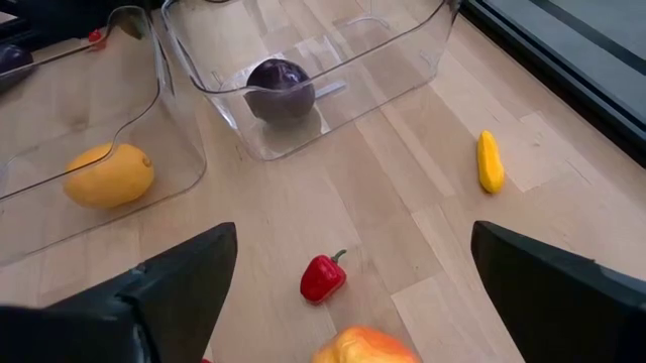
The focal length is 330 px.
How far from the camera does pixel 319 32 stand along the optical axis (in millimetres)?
431

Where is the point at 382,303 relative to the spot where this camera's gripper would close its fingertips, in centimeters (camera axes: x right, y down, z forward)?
(3.6, 7.4, 14.2)

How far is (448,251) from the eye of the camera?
26.5 cm

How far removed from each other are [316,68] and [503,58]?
0.213 meters

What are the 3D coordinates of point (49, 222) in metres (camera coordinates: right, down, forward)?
(-0.274, 0.040, 0.328)

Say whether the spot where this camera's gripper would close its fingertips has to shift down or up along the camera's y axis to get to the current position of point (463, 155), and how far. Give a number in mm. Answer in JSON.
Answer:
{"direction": "up", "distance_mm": 44}

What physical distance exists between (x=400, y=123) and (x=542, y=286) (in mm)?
276

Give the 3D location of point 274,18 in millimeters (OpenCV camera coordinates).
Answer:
(-67, -232, 462)

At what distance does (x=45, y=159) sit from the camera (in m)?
0.376

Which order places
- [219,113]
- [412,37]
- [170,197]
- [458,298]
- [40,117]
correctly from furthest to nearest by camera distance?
[40,117] → [219,113] → [170,197] → [412,37] → [458,298]

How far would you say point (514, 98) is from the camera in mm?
335

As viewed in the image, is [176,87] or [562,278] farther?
[176,87]

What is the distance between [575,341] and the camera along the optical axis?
69 millimetres

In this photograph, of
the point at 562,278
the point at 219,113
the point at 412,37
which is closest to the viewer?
the point at 562,278

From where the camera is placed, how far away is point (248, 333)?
0.252 meters

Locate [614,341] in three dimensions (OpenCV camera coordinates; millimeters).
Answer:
(55, 30, 61)

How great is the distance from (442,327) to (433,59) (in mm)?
257

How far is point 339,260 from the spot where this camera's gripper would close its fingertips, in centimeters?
17.0

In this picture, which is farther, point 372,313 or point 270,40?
point 270,40

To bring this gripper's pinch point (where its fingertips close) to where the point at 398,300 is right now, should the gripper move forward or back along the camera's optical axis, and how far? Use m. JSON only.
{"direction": "forward", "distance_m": 0.141}

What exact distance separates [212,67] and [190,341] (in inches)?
16.10

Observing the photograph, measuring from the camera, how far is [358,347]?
0.601 ft

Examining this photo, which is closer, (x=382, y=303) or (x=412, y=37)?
(x=382, y=303)

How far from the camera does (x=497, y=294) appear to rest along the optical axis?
94 mm

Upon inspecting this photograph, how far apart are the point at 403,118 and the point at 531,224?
0.152m

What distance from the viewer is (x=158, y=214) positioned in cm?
31.9

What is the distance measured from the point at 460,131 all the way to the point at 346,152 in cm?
11.4
